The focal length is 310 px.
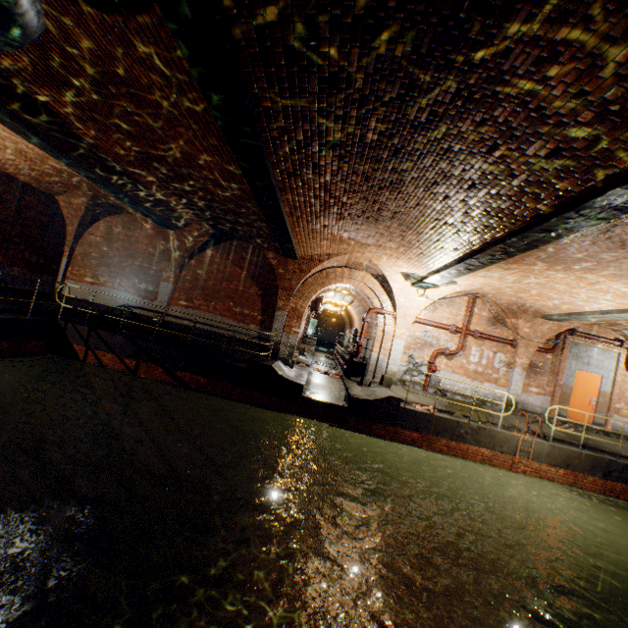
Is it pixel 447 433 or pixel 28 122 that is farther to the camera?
pixel 447 433

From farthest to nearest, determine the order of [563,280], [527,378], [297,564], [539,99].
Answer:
1. [527,378]
2. [297,564]
3. [563,280]
4. [539,99]

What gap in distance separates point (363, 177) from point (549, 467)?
37.7 ft

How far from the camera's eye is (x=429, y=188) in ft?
18.2

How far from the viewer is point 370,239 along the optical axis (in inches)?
361

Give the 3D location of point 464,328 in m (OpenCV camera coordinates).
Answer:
(6.19, 0.58, 12.91)

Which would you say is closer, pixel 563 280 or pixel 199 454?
pixel 563 280

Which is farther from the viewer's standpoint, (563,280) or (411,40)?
(563,280)

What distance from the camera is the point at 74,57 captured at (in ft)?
14.5

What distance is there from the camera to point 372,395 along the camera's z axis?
1119 centimetres

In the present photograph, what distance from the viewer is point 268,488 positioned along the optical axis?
35.2 ft

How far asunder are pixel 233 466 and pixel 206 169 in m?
9.30

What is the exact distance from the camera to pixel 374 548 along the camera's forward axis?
10164mm

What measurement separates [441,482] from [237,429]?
7142 mm

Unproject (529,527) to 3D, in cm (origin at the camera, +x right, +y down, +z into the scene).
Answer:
(720, 713, 1049)

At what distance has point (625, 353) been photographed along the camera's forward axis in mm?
12891

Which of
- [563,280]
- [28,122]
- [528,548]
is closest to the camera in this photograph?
[28,122]

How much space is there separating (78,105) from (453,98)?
6242 millimetres

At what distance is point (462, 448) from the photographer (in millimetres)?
10664

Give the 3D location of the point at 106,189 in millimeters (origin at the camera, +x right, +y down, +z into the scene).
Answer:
(-5928, -3545, 8969)

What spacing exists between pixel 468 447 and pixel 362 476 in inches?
147

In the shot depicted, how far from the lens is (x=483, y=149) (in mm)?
4188

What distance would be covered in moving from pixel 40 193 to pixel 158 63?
38.0 feet
